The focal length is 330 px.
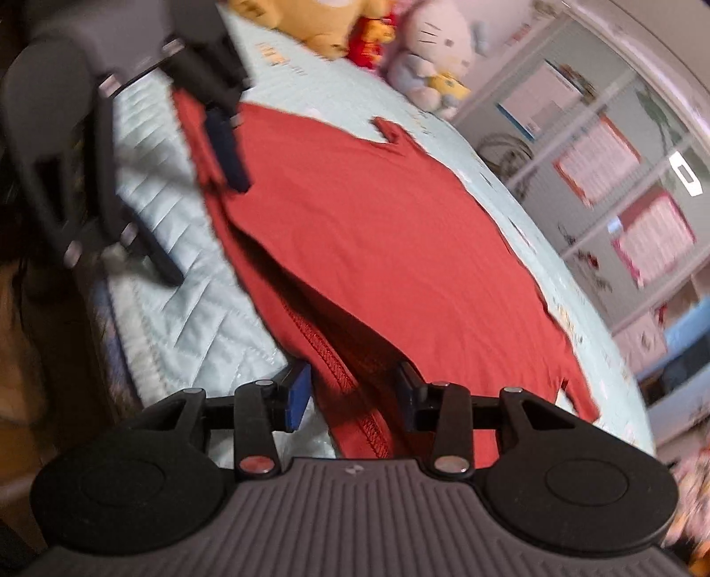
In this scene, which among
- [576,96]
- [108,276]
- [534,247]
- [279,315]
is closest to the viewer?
[108,276]

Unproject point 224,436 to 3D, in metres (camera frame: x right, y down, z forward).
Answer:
(-0.050, 0.055, 0.110)

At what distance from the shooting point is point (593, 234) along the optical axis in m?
1.911

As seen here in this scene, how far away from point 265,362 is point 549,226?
2.517m

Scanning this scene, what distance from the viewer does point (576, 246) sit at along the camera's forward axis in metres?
2.010

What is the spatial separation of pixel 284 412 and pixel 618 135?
2.728 meters

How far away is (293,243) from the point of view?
0.718 feet

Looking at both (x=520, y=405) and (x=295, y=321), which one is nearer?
(x=520, y=405)

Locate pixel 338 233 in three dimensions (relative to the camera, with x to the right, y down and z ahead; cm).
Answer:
(-1.3, -4.5, 25.7)

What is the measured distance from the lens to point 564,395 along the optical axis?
1.245ft

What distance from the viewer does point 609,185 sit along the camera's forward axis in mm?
1771

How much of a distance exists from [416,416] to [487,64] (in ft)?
8.771

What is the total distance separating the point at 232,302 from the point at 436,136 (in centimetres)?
104.4

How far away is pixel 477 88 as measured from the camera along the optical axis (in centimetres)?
214.2

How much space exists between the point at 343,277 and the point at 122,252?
0.472ft

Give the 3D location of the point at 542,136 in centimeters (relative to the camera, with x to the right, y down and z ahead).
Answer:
(140.5, -116.5, 200.8)

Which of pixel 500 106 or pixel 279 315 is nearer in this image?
pixel 279 315

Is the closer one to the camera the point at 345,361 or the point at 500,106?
the point at 345,361

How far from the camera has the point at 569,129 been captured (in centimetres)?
186.5

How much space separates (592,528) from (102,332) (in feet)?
0.595

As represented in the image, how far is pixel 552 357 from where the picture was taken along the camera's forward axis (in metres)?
0.418

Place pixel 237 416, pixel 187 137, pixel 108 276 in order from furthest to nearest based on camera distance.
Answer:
pixel 187 137 > pixel 108 276 > pixel 237 416

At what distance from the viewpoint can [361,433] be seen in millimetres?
145
